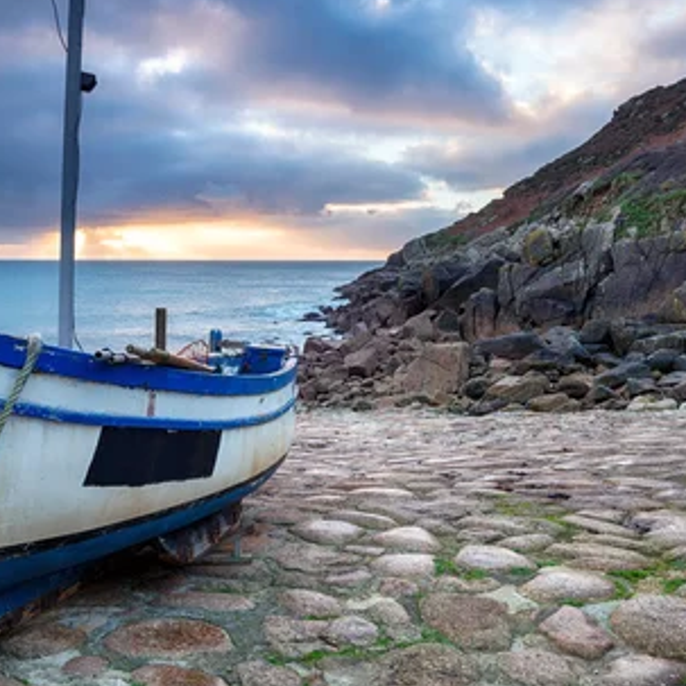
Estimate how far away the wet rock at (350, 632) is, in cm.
349.8
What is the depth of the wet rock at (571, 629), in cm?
338.3
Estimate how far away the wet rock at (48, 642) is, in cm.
340.0
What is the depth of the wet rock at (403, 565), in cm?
429.3
